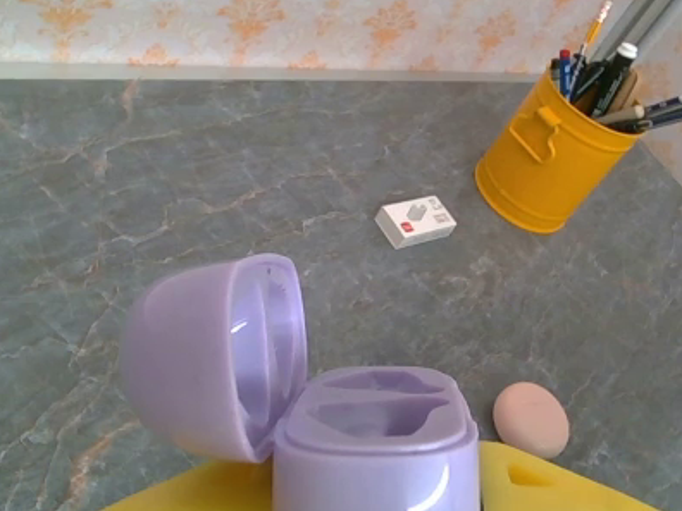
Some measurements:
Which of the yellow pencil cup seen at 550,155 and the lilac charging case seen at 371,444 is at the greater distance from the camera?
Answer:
The yellow pencil cup, I'd say.
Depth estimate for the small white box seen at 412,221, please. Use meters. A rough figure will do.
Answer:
That's 0.49 m.
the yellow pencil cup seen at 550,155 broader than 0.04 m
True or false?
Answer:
true
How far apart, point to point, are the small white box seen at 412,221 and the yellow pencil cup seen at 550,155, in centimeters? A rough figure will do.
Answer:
I get 12 cm.
